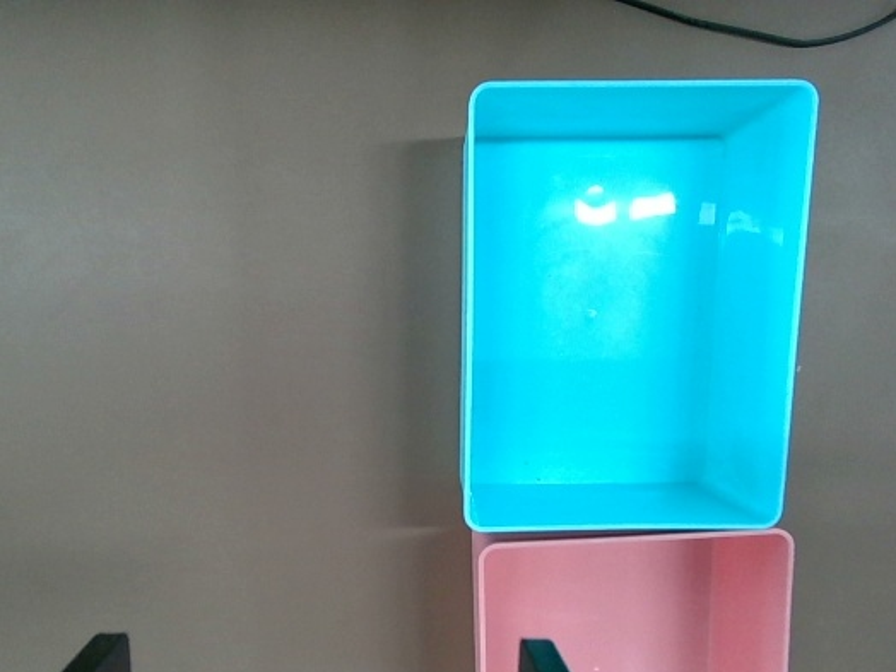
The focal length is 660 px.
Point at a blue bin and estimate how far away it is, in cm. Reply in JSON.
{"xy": [636, 209], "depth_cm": 56.0}
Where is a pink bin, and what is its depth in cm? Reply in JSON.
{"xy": [667, 624], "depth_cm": 61.1}
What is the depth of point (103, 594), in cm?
61.0
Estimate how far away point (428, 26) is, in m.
0.54
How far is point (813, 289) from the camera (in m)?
0.57
